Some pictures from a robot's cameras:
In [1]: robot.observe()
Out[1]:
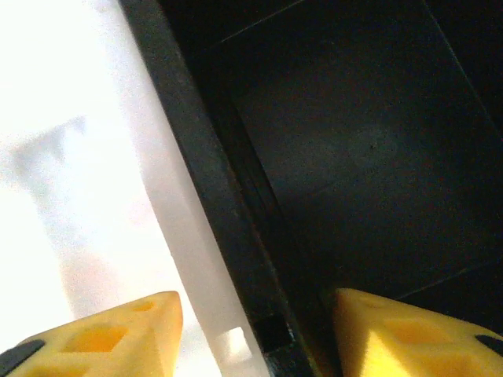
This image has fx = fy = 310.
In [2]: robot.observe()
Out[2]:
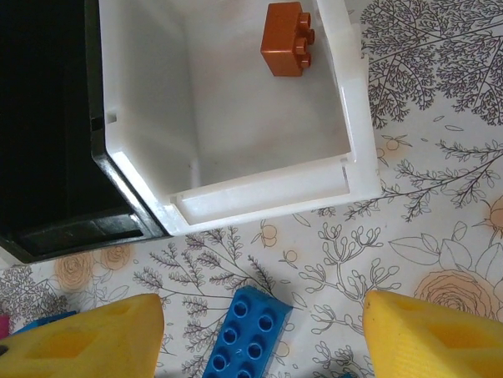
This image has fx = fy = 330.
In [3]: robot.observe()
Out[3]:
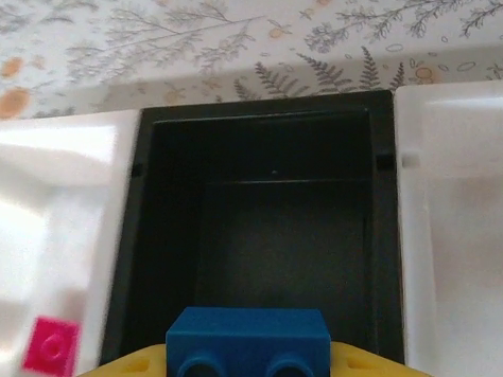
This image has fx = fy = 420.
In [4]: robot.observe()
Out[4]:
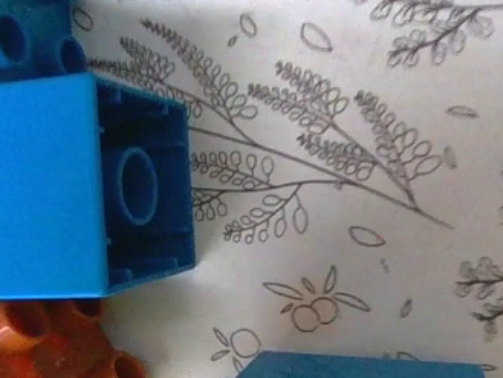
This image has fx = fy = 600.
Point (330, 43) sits 10.8 centimeters from the camera.
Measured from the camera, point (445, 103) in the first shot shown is 13.5 centimeters away.
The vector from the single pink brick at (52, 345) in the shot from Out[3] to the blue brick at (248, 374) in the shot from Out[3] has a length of 20.2 centimeters.
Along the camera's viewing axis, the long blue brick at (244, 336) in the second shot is 18.1 centimeters out.
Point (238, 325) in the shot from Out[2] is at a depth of 18.3 centimeters.
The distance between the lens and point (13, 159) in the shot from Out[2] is 22.7 centimeters.
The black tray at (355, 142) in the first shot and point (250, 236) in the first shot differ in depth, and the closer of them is point (250, 236) in the first shot.
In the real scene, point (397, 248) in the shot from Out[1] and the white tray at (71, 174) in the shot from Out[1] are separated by 16.5 centimeters, point to point.
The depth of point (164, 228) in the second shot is 19.3 centimeters.
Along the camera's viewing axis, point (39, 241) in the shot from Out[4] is 8.9 centimeters out.
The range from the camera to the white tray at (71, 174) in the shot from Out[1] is 16.0 centimeters.
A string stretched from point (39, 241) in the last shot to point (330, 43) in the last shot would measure 5.9 centimeters.
